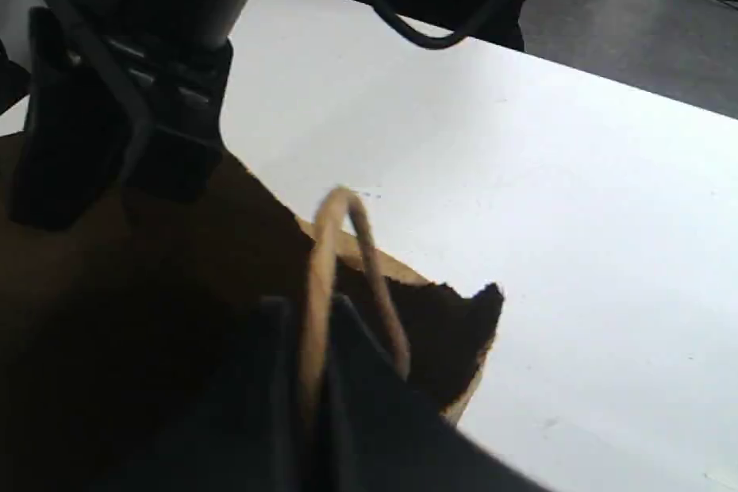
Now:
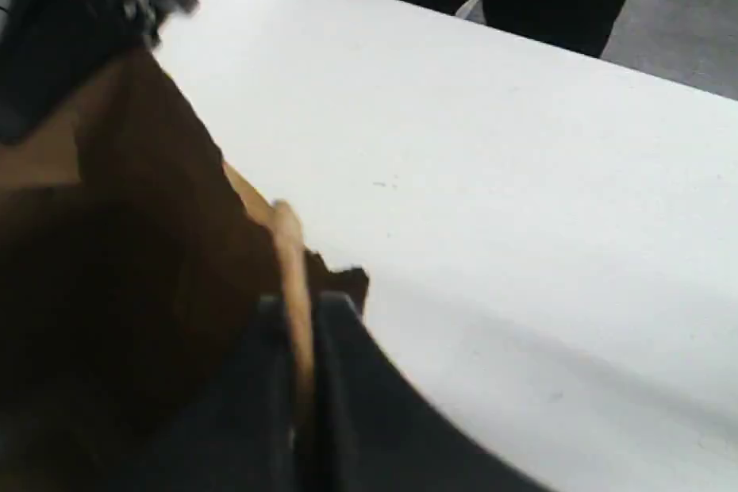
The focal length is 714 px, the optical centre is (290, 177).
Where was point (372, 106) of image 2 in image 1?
[358, 115]
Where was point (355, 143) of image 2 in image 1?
[340, 151]
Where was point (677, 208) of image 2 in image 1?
[674, 224]
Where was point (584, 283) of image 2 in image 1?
[580, 300]
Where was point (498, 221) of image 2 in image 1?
[489, 235]
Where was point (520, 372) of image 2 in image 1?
[514, 393]
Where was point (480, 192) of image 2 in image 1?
[470, 204]
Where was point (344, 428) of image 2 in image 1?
on the gripper
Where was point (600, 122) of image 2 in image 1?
[592, 136]
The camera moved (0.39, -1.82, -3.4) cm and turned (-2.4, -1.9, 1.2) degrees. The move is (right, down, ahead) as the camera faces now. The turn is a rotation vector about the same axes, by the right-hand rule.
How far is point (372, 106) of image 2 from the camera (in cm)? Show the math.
Same point in image 1: (358, 115)
Lens distortion: small
With the camera's turn undone = (358, 115) rotated by (2.4, 1.9, -1.2) degrees = (381, 83)
Shift in y = 83 - 106 = -23 px
Pixels from centre = 83 - 177 = -94 px
Depth = (focal length · move down - pixels from centre · move ahead) / shift = (714 · (-1.82) - (-94) · (-3.4)) / (-23) = (-1299.48 - 319.6) / (-23) = -1619.08 / (-23) = 70.4 cm
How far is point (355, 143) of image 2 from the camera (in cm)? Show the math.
Same point in image 1: (340, 151)
Lens distortion: small
With the camera's turn undone = (340, 151) rotated by (2.4, 1.9, -1.2) degrees = (363, 120)
Shift in y = 120 - 143 = -23 px
Pixels from centre = 120 - 177 = -57 px
Depth = (focal length · move down - pixels from centre · move ahead) / shift = (714 · (-1.82) - (-57) · (-3.4)) / (-23) = (-1299.48 - 193.8) / (-23) = -1493.28 / (-23) = 64.9 cm
